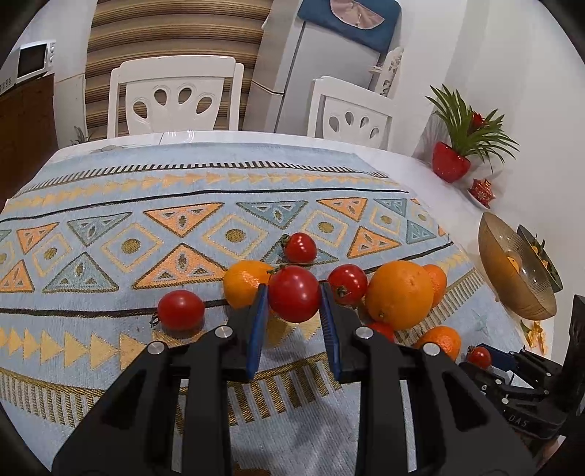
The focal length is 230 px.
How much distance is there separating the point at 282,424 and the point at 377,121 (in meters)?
0.830

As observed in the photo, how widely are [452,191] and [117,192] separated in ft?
2.726

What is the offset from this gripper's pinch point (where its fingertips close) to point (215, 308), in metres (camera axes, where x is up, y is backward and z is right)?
(-0.019, -0.021, -0.056)

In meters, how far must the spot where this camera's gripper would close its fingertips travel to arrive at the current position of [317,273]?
0.073

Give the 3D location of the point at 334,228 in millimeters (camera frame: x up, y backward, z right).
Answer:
(8, -253, 47)

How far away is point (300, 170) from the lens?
0.328m

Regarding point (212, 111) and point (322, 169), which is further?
point (212, 111)

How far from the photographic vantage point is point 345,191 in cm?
31.2

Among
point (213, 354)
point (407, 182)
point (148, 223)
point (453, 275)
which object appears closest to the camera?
point (213, 354)

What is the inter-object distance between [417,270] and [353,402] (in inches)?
4.31

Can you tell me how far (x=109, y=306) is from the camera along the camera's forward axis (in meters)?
0.121

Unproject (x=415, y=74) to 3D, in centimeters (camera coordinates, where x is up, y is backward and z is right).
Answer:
(61.9, -61.2, 47.7)

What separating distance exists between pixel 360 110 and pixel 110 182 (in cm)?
70.2

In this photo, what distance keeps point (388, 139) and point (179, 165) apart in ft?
2.386

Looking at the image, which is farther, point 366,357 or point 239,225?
point 239,225

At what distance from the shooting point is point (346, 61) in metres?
0.874

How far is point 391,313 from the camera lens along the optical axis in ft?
0.485

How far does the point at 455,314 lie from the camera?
7.82 inches

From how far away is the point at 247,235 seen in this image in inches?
8.30

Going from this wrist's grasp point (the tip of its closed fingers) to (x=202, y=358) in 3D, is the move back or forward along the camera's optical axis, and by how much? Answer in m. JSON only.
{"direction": "back", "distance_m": 0.070}

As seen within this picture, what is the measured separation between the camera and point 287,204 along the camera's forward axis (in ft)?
0.851

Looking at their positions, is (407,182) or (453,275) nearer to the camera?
(453,275)

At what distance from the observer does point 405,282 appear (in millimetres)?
148

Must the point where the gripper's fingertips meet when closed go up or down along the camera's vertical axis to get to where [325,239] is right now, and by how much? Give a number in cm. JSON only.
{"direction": "up", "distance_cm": 3.0}

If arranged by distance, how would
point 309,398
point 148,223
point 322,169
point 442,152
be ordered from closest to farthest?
point 309,398 < point 148,223 < point 322,169 < point 442,152

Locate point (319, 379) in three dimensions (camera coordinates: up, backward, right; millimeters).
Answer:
(-98, -130, 18)

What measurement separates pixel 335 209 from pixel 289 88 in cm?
93.3
